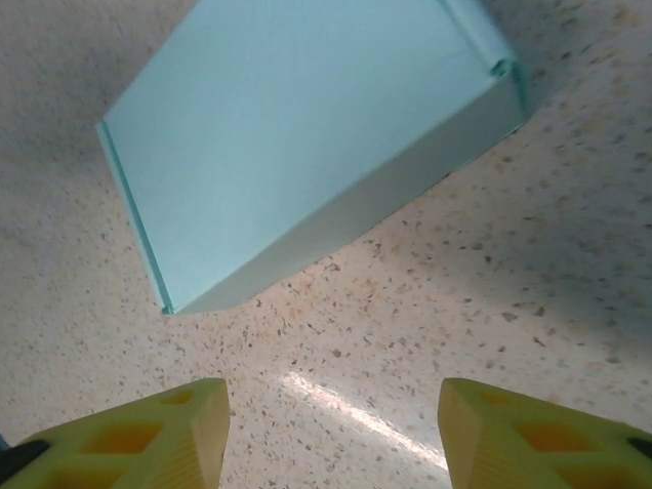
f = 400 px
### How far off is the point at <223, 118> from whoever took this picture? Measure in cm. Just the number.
14.8

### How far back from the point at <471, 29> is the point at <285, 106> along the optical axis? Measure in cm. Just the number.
2.9

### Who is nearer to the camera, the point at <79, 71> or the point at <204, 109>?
point at <204, 109>

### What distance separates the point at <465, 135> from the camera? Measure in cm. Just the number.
12.4

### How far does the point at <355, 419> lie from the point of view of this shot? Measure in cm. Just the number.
16.7

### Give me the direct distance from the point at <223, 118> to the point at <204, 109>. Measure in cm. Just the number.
1.1

